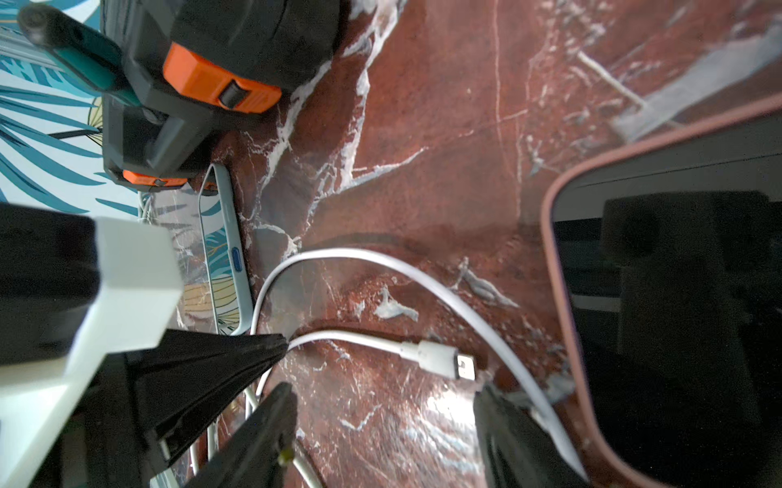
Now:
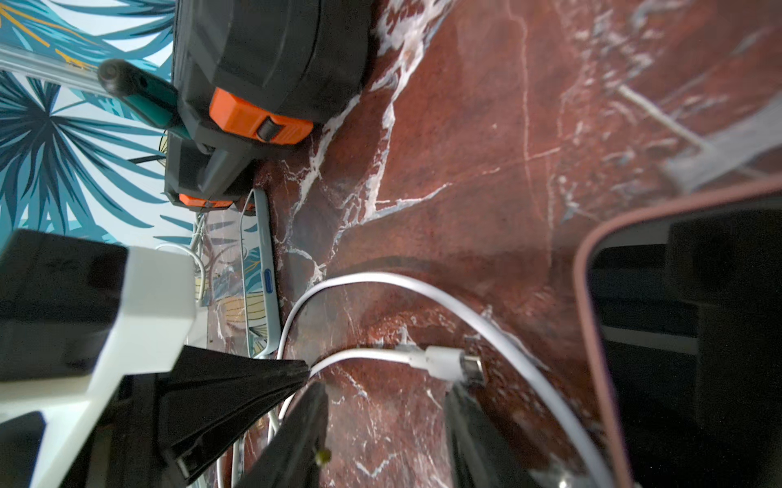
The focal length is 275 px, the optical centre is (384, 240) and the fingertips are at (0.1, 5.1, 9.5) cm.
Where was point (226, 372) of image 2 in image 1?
[203, 351]
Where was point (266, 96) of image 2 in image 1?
[231, 56]
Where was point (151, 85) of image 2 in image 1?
[88, 38]
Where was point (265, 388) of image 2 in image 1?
[245, 363]
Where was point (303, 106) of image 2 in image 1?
[271, 71]
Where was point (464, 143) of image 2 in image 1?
[440, 108]
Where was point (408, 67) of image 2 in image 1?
[382, 32]
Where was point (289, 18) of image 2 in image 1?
out of view
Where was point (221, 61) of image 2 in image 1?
[181, 12]
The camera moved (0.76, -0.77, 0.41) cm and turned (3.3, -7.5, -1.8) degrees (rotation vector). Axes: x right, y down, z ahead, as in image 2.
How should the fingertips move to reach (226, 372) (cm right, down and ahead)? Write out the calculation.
Match in image 1: (203, 351)
Lens distortion: small
Corrected for the turn = (203, 351) rotated by (-3.3, 7.5, 1.8) degrees = (244, 356)
Parallax in x = 244 - 226 = 18 px
Pixels from centre = 244 - 384 = -140 px
Depth = (focal length · move right - pixels from centre · move ahead) / parallax = (275 · 0.76 - (-140) · 0.41) / 18 = (209 - (-57.4)) / 18 = 266.4 / 18 = 14.8 cm
Right of the camera ≈ -8.5 cm
Down from the camera ≈ 6.7 cm
Offset = (right, down, depth) - fingertips = (-8.5, 6.7, 14.8) - (0.1, 5.1, 9.5) = (-8.6, 1.6, 5.3) cm
Between the fingers? no
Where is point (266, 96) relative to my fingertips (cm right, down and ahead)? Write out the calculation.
Match in image 1: (231, 56)
Lens distortion: small
Corrected for the turn = (231, 56) rotated by (-3.3, 7.5, 1.8) degrees = (284, 84)
Parallax in x = 284 - 266 = 18 px
Pixels from centre = 284 - 384 = -100 px
Depth = (focal length · move right - pixels from centre · move ahead) / parallax = (275 · 0.76 - (-100) · 0.41) / 18 = (209 - (-41)) / 18 = 250 / 18 = 13.9 cm
Right of the camera ≈ -6.0 cm
Down from the camera ≈ -6.8 cm
Offset = (right, down, depth) - fingertips = (-6.0, -6.8, 13.9) - (0.1, 5.1, 9.5) = (-6.1, -11.9, 4.4) cm
Between the fingers? no
